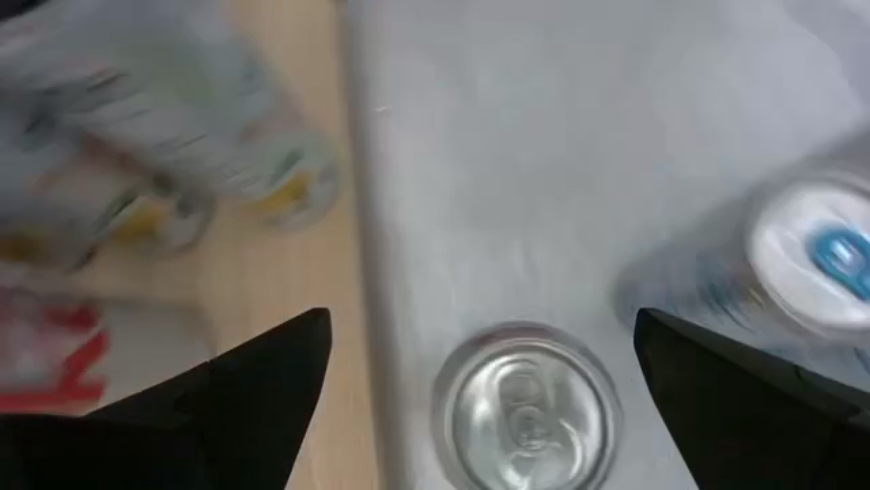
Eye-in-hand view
The can seen at (x=146, y=70), left or right of the fingertips, and how much? A rough figure will do.
Answer:
8 centimeters to the left
How far forward is the can seen at (x=146, y=70), measured from the fingertips along where the gripper points? A rough figure will do.
Answer:
2 centimeters
how far is the can seen at (x=146, y=70) off the gripper line vertically in the hand cam
A rough figure will do.
Answer:
6 centimeters up
